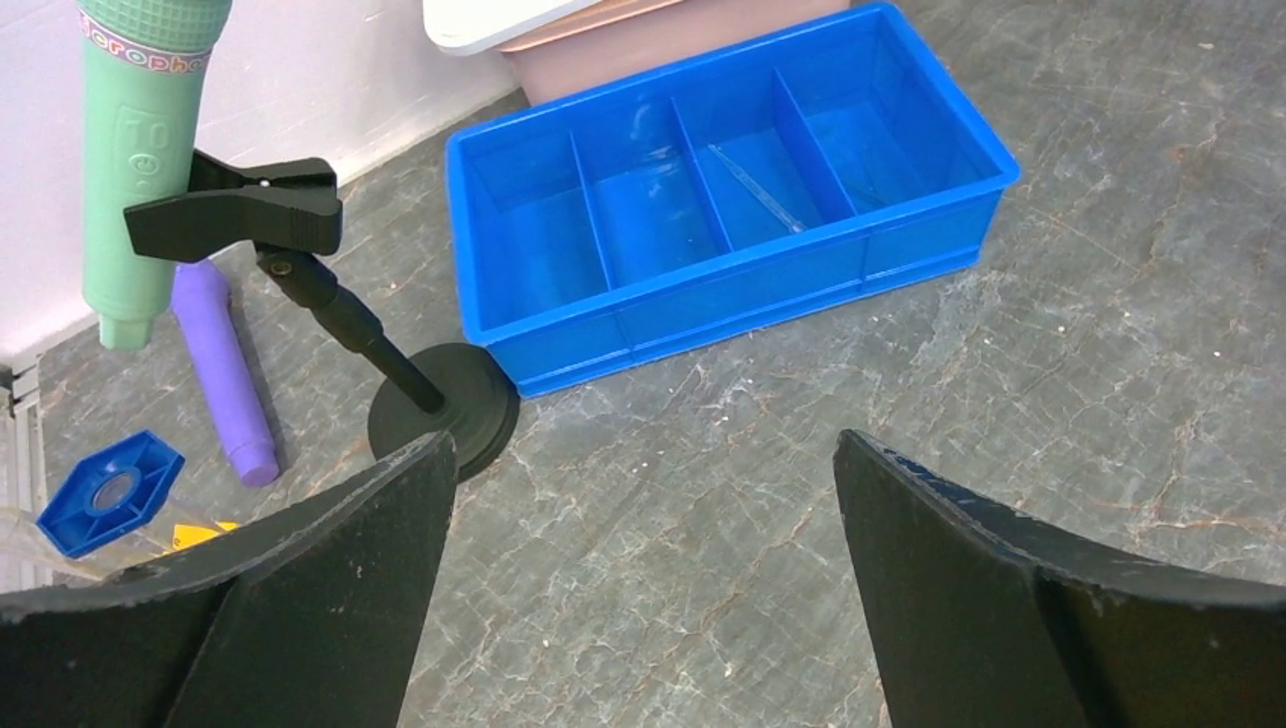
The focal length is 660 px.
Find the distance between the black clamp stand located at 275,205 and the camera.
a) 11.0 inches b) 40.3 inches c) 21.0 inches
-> a
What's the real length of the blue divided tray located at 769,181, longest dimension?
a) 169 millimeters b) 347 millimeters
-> b
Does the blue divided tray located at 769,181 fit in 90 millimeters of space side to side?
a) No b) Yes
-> a
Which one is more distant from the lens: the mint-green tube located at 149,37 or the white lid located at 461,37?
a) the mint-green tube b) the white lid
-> b
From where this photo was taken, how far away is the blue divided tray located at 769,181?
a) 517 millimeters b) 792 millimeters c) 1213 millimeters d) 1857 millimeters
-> a
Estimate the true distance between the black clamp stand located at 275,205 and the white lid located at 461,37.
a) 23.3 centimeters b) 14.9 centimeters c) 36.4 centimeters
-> a
